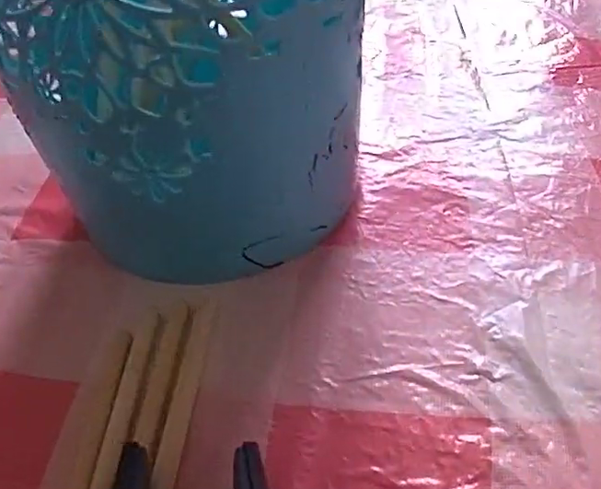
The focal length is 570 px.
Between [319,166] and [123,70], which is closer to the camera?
[123,70]

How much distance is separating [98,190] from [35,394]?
0.198 ft

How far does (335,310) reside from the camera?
0.159 meters

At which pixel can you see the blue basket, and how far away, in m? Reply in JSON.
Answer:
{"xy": [137, 12], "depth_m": 0.104}

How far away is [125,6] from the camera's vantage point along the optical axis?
0.336 feet

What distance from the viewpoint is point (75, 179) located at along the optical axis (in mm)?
148

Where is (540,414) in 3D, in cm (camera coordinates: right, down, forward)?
(6.3, 4.0, 13.0)

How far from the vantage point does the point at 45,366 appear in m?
0.150

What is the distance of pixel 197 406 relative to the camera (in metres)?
0.139

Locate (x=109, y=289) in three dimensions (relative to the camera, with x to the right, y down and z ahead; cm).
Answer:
(-6.0, 1.4, 17.1)

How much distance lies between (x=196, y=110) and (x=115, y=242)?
0.060m

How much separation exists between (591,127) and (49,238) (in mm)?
224

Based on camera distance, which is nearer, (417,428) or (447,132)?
(417,428)

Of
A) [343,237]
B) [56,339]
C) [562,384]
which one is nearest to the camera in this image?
[562,384]

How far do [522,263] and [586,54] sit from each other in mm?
170

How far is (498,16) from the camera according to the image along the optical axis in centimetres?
29.9

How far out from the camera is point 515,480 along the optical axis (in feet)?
0.388

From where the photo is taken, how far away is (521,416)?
131 millimetres
